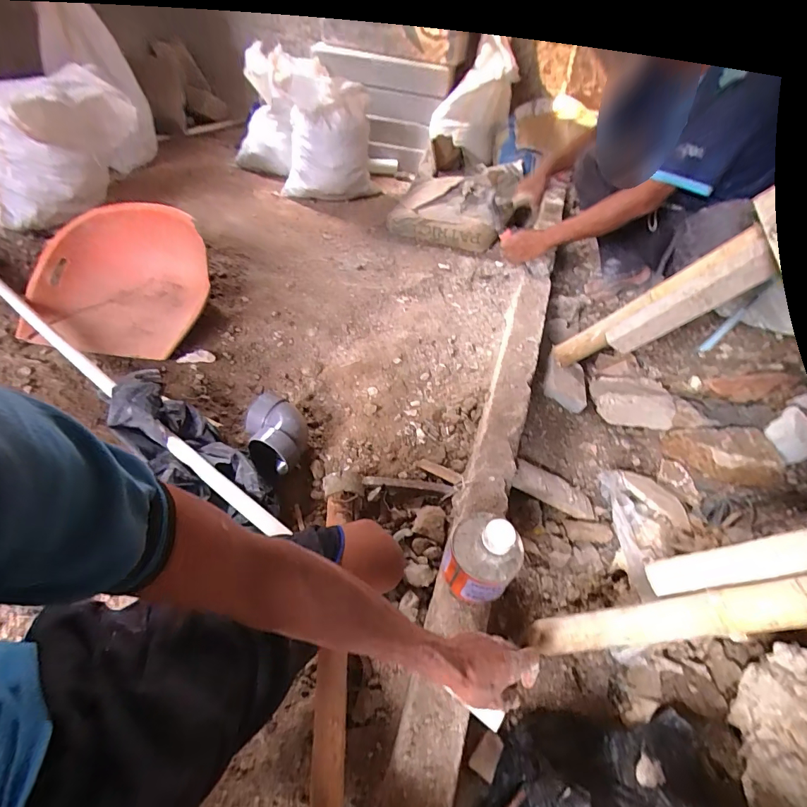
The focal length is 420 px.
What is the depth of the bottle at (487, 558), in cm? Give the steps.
Edge pixels: (482, 512), (482, 603)
Actual size ≈ 12.8 cm
Size in pixels = 603 - 512 = 91 px
Depth = focal length * actual size / size in pixels = 420 * 12.8 / 91 = 59.1 cm
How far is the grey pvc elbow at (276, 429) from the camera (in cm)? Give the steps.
Edge pixels: (268, 392), (268, 477)
Actual size ≈ 16.5 cm
Size in pixels = 477 - 392 = 85 px
Depth = focal length * actual size / size in pixels = 420 * 16.5 / 85 = 81.5 cm
